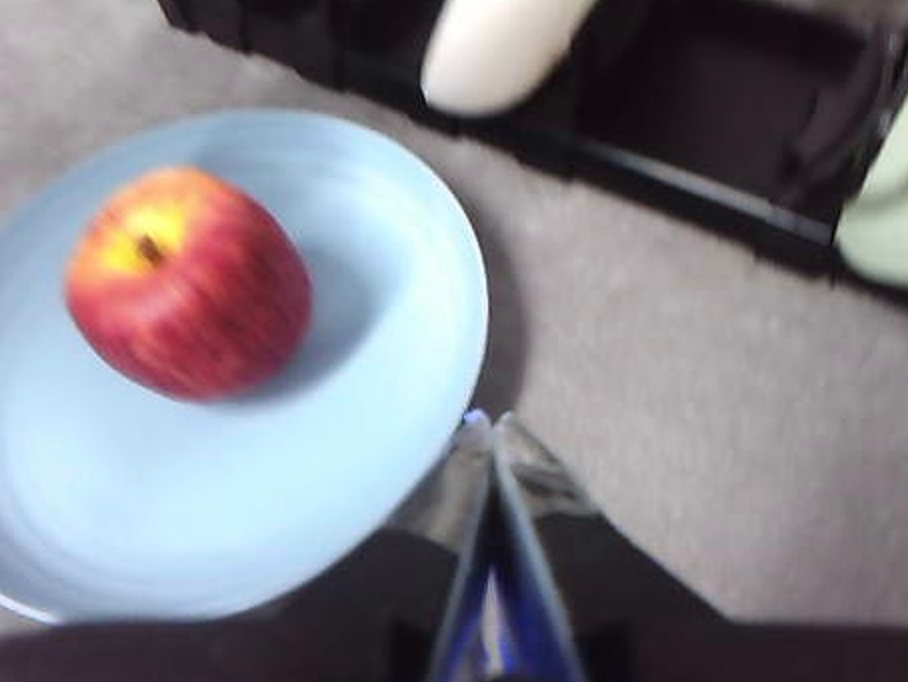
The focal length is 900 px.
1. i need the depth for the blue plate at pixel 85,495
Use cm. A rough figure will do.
30 centimeters
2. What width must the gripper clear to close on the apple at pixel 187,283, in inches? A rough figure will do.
3 inches
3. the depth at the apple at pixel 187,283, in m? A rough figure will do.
0.27 meters
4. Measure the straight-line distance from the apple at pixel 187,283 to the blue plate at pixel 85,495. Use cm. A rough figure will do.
9 centimeters
